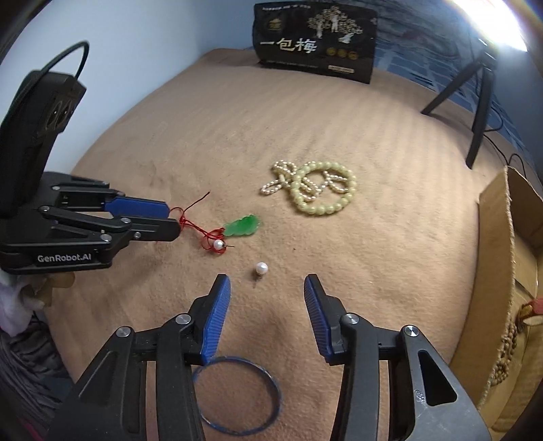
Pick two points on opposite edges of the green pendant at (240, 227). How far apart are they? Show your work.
Real size ≈ 3.2 cm
Opposite edges: (223, 233), (259, 221)
Size in pixels = √((259 - 223)² + (233 - 221)²) = 38 px
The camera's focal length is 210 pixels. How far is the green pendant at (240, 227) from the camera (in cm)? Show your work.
Distance from the camera = focal length · real size / size in pixels = 210 · 3.2 / 38 = 17.7 cm
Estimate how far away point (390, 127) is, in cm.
21.7
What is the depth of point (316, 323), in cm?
8.6
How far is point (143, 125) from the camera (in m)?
0.302
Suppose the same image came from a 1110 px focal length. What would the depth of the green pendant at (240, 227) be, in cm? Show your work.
Distance from the camera = focal length · real size / size in pixels = 1110 · 3.2 / 38 = 93.5 cm
